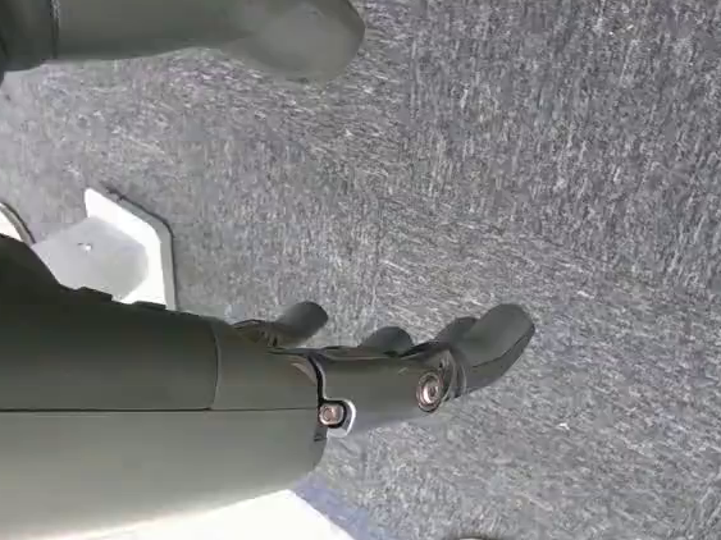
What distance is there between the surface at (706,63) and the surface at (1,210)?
75.3 in

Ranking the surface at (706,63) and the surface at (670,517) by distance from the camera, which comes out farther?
the surface at (670,517)

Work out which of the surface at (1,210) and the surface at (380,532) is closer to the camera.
the surface at (380,532)

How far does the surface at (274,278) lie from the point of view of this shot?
40.8 in

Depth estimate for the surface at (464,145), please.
27.3 in

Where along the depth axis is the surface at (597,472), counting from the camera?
30.1 in

